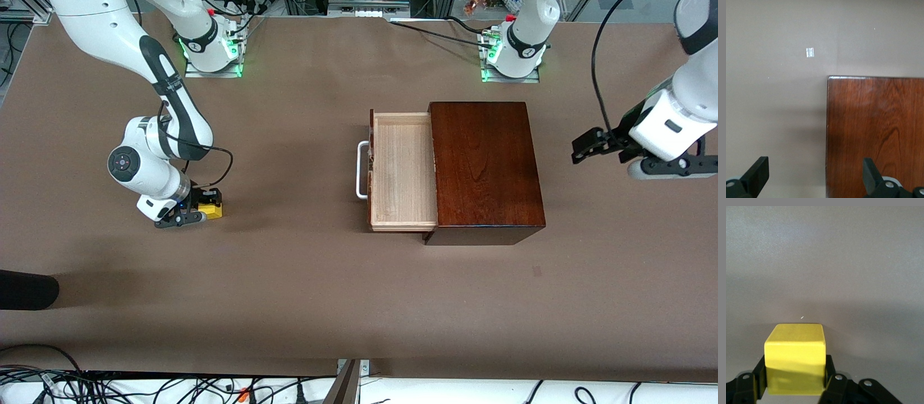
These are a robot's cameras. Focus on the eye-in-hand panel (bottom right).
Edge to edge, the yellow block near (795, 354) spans 4.9 cm.
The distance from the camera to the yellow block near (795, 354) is 12.7 cm.
